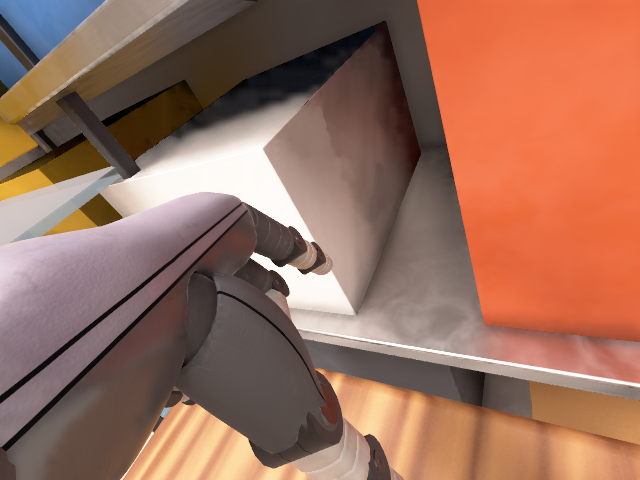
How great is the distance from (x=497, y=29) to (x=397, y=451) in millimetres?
307

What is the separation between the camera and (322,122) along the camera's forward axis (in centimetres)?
45.0

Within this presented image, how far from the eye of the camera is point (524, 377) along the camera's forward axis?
0.382 meters

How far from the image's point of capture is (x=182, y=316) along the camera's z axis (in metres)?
0.065

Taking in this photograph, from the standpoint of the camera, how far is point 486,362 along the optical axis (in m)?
0.393

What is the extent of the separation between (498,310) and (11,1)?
0.667 metres

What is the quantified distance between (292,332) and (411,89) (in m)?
0.781

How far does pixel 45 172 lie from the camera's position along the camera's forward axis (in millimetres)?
661

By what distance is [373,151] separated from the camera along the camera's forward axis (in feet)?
1.913

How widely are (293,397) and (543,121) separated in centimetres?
25.9

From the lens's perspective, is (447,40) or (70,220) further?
(70,220)

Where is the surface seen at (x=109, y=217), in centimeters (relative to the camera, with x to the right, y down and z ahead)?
(-48.1, -5.1, 75.7)

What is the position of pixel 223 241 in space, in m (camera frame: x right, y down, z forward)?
(-0.028, 0.000, 0.095)

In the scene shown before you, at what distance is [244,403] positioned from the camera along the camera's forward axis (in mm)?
76

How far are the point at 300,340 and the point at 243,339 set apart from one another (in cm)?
1.9

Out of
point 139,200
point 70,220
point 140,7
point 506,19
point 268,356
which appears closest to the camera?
point 268,356

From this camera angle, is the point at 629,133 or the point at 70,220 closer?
the point at 629,133

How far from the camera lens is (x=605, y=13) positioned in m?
0.188

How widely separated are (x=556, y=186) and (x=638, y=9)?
120mm

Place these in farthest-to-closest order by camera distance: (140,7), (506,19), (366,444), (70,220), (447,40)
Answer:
(70,220)
(140,7)
(447,40)
(506,19)
(366,444)

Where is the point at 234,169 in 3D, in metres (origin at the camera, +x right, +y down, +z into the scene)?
(-0.102, -0.084, 0.394)

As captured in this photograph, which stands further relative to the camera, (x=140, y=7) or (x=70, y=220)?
(x=70, y=220)

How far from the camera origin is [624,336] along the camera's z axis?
1.132ft
